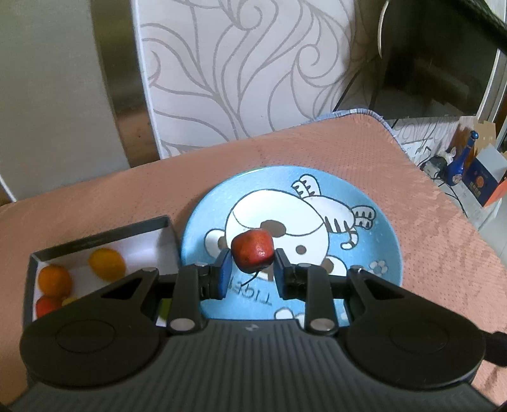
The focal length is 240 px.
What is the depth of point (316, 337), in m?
0.06
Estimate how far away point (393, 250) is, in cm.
19.5
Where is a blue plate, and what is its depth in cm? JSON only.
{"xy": [323, 221], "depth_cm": 24.6}
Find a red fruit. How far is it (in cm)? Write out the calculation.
Pixel: (252, 248)
Endpoints: (234, 259), (273, 241)
Apparent span = √((273 − 234)² + (259 − 241)²) = 43 px
Real span ≈ 2.5 cm
Distance = focal length × real span / apparent span = 240 × 2.5 / 43 = 14.0 cm
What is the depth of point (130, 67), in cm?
24.8
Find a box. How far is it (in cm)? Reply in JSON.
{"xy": [146, 243], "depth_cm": 20.8}
